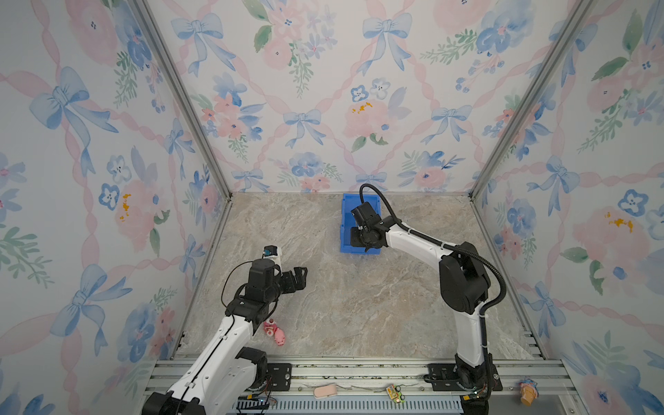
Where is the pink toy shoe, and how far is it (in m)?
(269, 327), 0.806 m
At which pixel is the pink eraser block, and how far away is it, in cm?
(323, 391), 71.4 cm
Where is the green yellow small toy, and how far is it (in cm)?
(394, 392), 71.1 cm
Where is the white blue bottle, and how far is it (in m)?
(271, 252), 0.743 m
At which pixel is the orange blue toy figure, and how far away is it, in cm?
(529, 389), 71.1 cm
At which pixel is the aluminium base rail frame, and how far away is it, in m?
(323, 386), 0.736 m
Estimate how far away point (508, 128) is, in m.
0.974
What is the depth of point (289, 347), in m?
0.813
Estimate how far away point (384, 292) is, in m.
0.926
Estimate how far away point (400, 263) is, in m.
0.997
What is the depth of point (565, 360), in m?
0.769
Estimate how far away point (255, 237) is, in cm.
107.6
